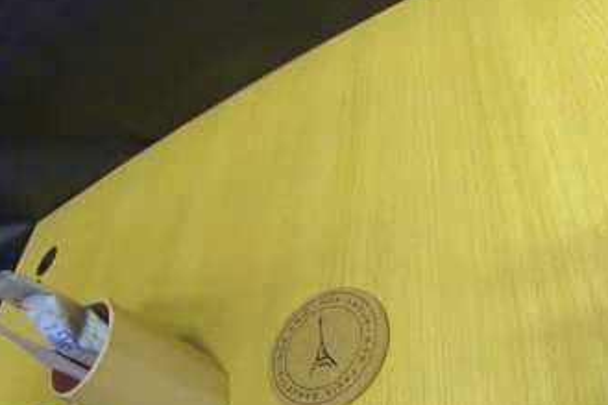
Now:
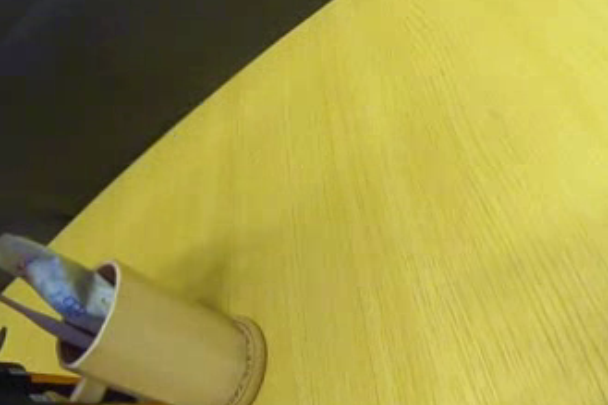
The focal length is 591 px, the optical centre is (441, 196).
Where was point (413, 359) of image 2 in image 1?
[557, 362]
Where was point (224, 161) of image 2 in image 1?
[345, 110]
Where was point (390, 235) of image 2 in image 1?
[544, 222]
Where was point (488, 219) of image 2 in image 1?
out of view
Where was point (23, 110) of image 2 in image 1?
[129, 22]
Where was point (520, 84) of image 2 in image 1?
out of view
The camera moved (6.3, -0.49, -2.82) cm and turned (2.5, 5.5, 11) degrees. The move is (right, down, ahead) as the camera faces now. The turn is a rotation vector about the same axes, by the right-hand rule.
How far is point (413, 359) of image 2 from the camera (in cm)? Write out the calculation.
In image 1: (557, 362)
Lens distortion: too large to triangulate
Estimated depth ≈ 30.2 cm
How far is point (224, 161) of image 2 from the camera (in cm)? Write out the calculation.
In image 1: (345, 110)
Lens distortion: too large to triangulate
Estimated depth ≈ 57.2 cm
